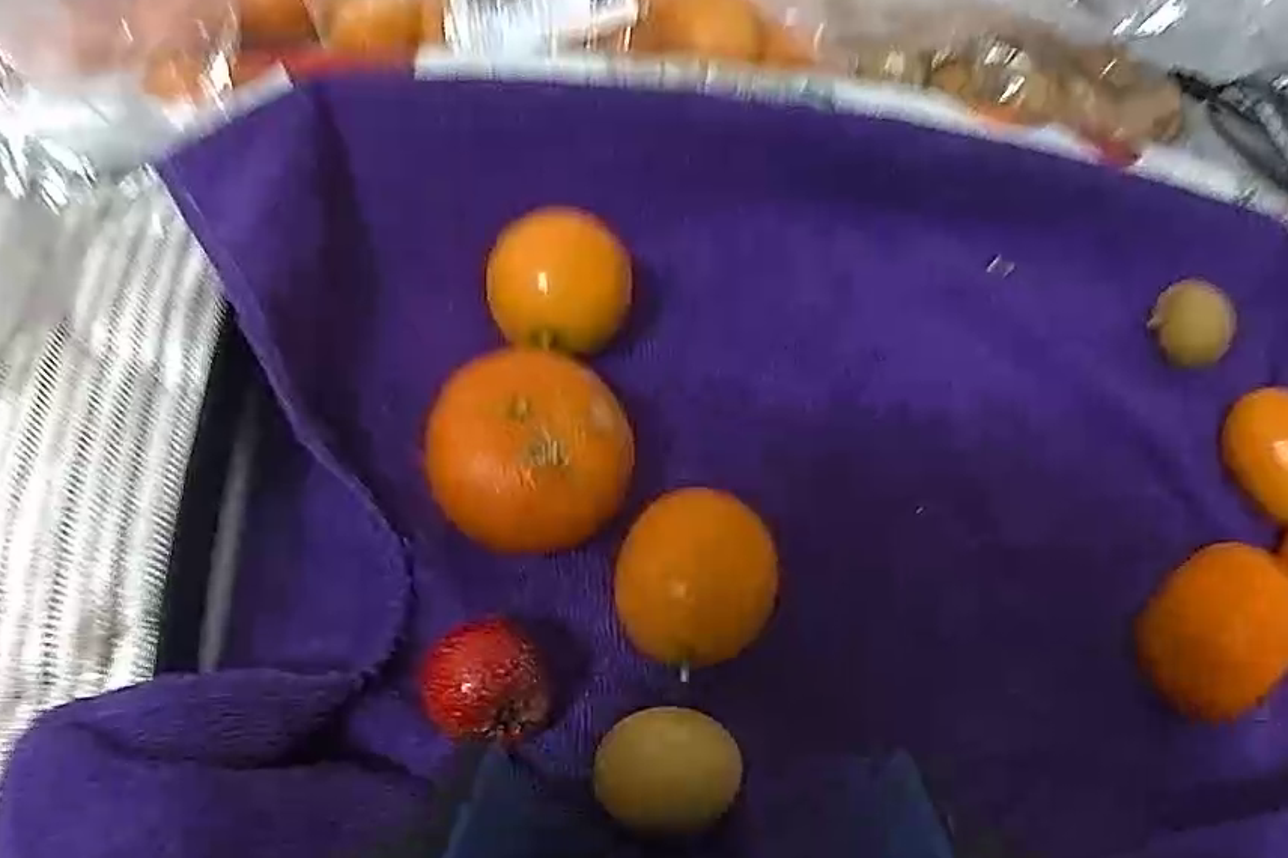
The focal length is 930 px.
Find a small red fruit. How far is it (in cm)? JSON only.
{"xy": [483, 676], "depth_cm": 15.2}
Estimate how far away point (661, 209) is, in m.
0.23
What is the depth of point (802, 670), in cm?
18.4
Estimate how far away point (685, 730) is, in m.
0.15
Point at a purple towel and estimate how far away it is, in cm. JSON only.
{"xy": [883, 330], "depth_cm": 23.9}
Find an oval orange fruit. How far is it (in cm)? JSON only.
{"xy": [525, 452], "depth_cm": 16.6}
